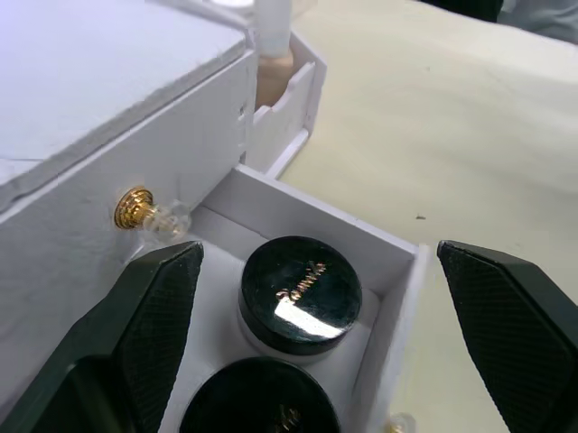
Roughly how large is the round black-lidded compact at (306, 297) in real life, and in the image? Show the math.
True size ≈ 5.1 cm
Opposite edges: (241, 288), (360, 305)
Size in the image = √((360 - 241)² + (305 - 288)²) = 120 px
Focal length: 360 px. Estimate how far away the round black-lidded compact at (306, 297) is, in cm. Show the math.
Distance = focal length · true size / size in the image = 360 · 5.1 / 120 = 15.3 cm
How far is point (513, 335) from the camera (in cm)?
6.9
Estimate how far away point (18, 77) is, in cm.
10.3
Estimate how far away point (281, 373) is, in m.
0.12
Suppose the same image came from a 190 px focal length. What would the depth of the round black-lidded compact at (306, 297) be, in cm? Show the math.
Distance = focal length · true size / size in the image = 190 · 5.1 / 120 = 8.1 cm
